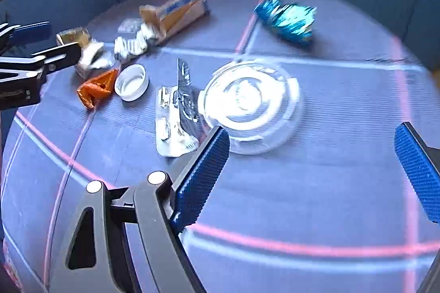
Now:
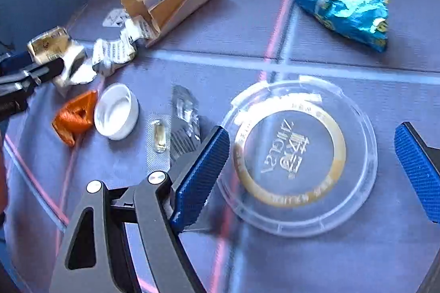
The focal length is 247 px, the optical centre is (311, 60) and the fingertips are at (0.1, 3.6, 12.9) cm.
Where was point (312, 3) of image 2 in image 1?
[267, 17]
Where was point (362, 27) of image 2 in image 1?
[294, 31]
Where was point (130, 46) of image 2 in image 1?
[144, 42]
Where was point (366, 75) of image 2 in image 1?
[298, 61]
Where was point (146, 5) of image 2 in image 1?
[157, 15]
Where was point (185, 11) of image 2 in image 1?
[184, 22]
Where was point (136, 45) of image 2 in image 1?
[148, 43]
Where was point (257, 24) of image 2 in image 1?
[232, 31]
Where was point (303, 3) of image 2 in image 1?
[261, 17]
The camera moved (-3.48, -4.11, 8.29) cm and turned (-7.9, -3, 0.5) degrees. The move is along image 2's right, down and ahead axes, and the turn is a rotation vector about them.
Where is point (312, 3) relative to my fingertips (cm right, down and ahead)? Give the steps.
In image 1: (267, 17)
Lens distortion: small
With the camera's turn undone = (267, 17) rotated by (7.9, 3, -0.5) degrees = (278, -18)
Shift in x = 278 − 312 = -34 px
Pixels from centre = 278 − 311 = -33 px
Depth = (focal length × move right − pixels from centre × move ahead) / shift = (247 × (-3.48) − (-33) × 8.29) / (-34) = (-859.56 − (-273.57)) / (-34) = -585.99 / (-34) = 17.2 cm
Right of the camera = (x − centre x) × depth / focal length = (312 − 311) × 17.2 / 247 = 0.1 cm
Down from the camera = (y − centre y) × depth / focal length = (3 − 60) × 17.2 / 247 = -4.0 cm
Offset = (right, down, depth) − fingertips = (0.1, -4.0, 17.2) − (0.1, 3.6, 12.9) = (0.0, -7.6, 4.3) cm
Would closing now pinch that exact spot? no
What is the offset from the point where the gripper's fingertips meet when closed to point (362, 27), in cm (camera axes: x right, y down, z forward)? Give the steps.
In image 1: (294, 31)
Lens distortion: small
With the camera's turn undone = (294, 31) rotated by (7.9, 3, -0.5) degrees = (306, -4)
Shift in x = 306 − 362 = -56 px
Pixels from centre = 306 − 311 = -5 px
Depth = (focal length × move right − pixels from centre × move ahead) / shift = (247 × (-3.48) − (-5) × 8.29) / (-56) = (-859.56 − (-41.45)) / (-56) = -818.11 / (-56) = 14.6 cm
Right of the camera = (x − centre x) × depth / focal length = (362 − 311) × 14.6 / 247 = 3.0 cm
Down from the camera = (y − centre y) × depth / focal length = (27 − 60) × 14.6 / 247 = -2.0 cm
Offset = (right, down, depth) − fingertips = (3.0, -2.0, 14.6) − (0.1, 3.6, 12.9) = (2.9, -5.6, 1.7) cm
Would closing now pinch that exact spot? no
